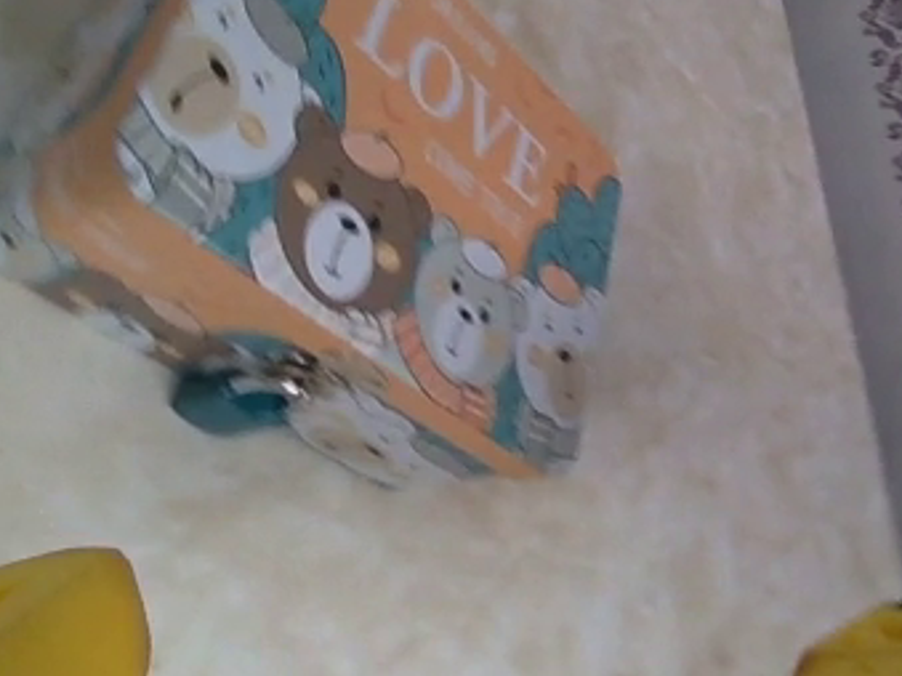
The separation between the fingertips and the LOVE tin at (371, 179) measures 8.2 inches.
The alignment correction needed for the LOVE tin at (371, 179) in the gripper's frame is 2.6 inches left and 1.6 inches down.
